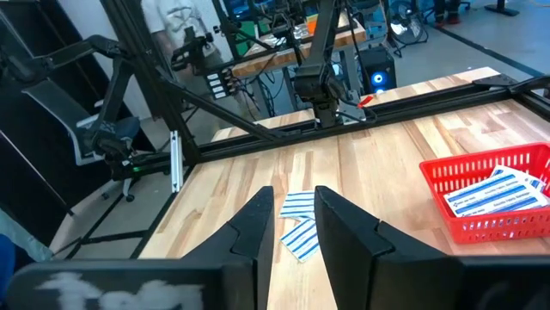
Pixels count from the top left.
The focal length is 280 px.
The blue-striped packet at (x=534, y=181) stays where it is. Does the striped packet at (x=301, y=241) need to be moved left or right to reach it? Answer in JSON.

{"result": "right"}

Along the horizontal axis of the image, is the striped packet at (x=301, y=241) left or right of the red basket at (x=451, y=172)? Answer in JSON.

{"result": "left"}

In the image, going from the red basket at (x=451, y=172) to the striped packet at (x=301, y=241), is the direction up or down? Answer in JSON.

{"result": "down"}

